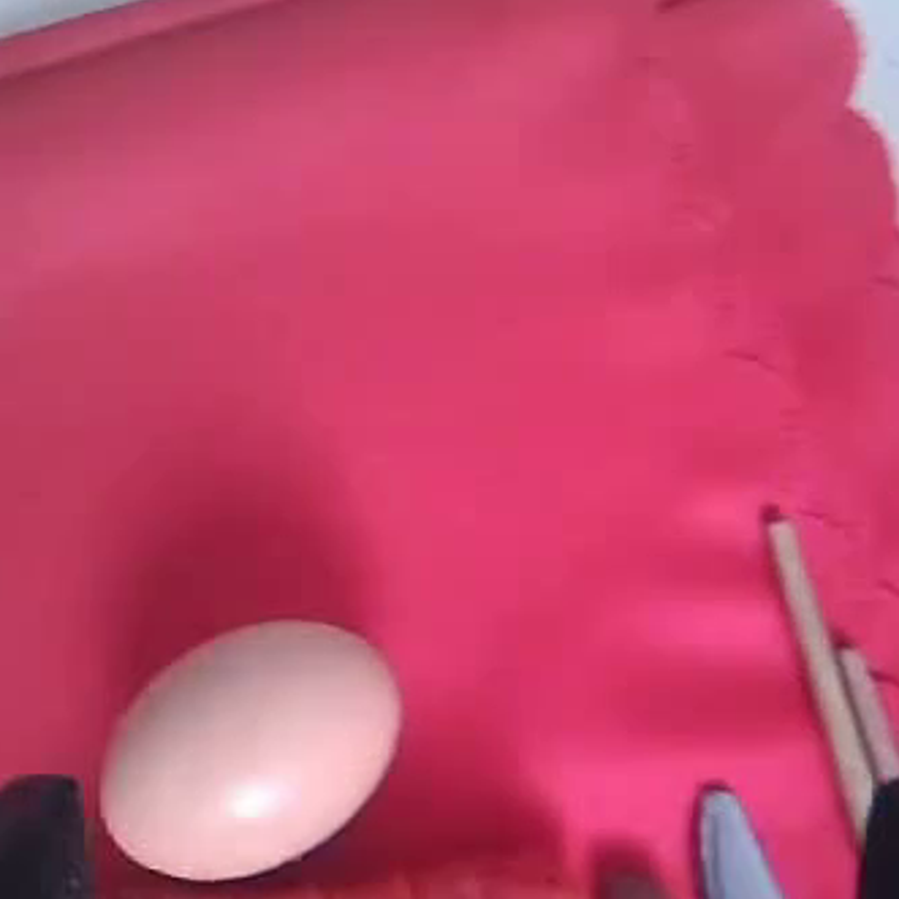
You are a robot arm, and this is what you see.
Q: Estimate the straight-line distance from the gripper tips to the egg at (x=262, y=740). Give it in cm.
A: 12.1 centimeters
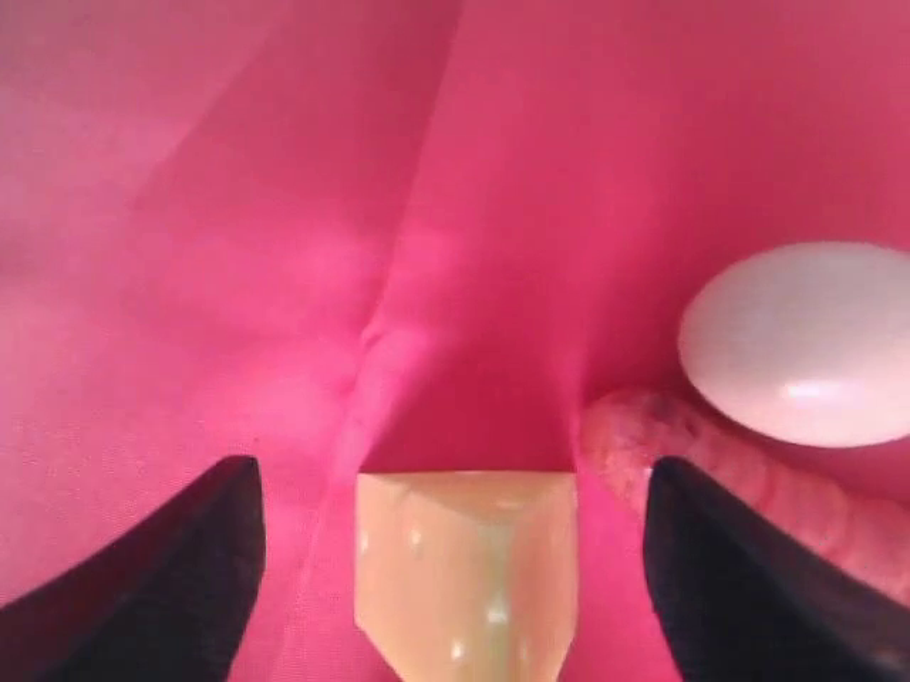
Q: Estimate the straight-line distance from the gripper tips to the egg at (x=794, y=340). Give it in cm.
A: 7.0 centimeters
